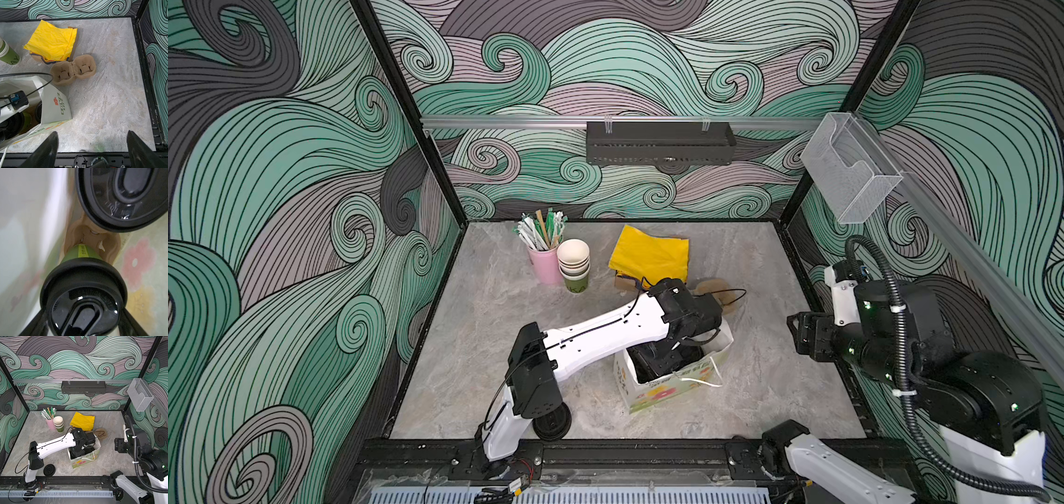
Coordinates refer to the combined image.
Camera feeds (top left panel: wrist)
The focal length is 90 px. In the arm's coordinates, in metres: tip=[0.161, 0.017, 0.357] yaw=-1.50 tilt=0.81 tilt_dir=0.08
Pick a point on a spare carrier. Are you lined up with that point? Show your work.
Spare carrier: at (75, 69)
Spot straight below the gripper: (91, 123)
Error right in the picture ~ -0.082 m
Error up in the picture ~ 0.221 m
Picture right, in the arm's axes = (cos(yaw), sin(yaw)) = (cos(-1.50), sin(-1.50)) = (0.071, -0.997)
Picture up, in the arm's axes = (-sin(yaw), cos(yaw)) = (0.997, 0.071)
Move = error right * picture right + error up * picture up = -0.082 * (0.071, -0.997) + 0.221 * (0.997, 0.071) = (0.215, 0.097) m
New position = tip + move = (0.161, 0.017) + (0.215, 0.097) = (0.376, 0.114) m
Distance to move = sqrt(0.215**2 + 0.097**2) = 0.236 m
Lined up (within 0.02 m)? 0.236 >= 0.02, so no
